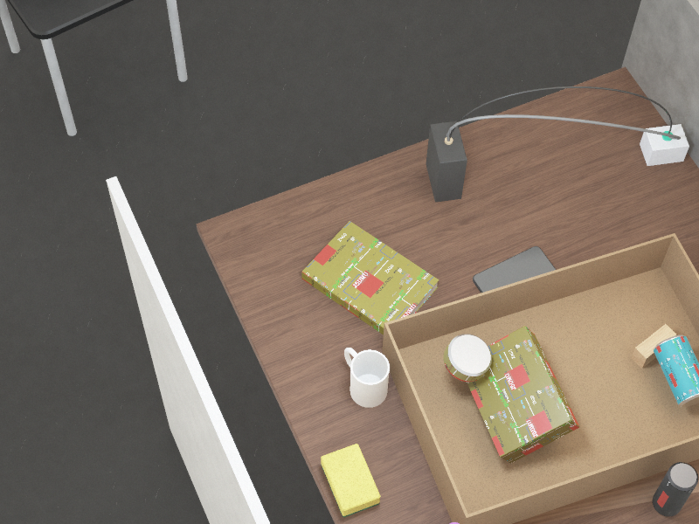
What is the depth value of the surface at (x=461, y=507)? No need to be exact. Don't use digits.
two hundred twenty-three centimetres
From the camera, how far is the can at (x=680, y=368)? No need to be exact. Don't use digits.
two hundred forty-one centimetres
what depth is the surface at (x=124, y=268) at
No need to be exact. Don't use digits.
three hundred sixty-six centimetres
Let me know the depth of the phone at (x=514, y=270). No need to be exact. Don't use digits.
two hundred sixty-one centimetres
